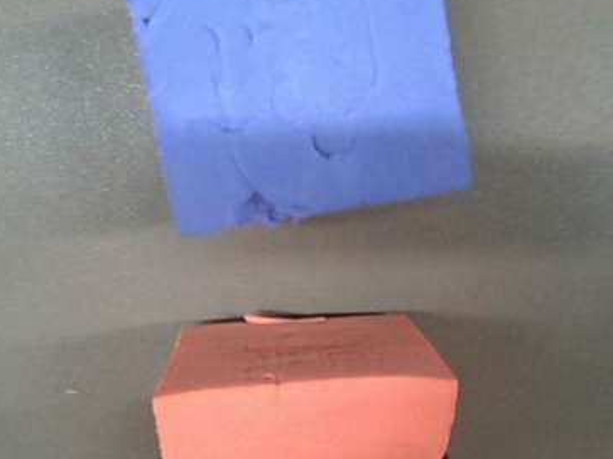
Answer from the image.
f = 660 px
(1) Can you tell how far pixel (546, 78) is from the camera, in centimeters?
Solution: 18.8 centimeters.
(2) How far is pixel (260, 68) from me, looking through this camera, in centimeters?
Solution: 13.0 centimeters.
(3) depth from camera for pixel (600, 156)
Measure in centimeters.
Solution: 19.1 centimeters.
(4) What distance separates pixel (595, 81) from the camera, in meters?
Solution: 0.188 meters.
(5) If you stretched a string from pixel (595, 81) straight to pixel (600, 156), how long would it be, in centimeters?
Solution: 2.2 centimeters.
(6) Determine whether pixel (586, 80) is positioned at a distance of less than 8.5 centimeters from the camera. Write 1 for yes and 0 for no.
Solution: 0
